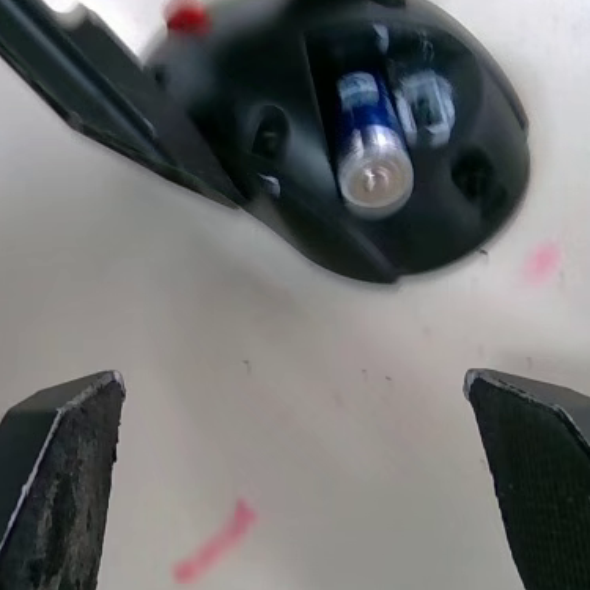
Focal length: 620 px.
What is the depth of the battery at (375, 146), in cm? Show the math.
True size ≈ 3.0 cm
Endpoints: (375, 74), (375, 217)
Apparent size = 217 - 74 = 143 px
Distance = focal length * true size / apparent size = 620 * 3.0 / 143 = 13.0 cm
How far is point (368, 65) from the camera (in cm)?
12.9
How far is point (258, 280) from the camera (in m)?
0.149
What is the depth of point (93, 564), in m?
0.080
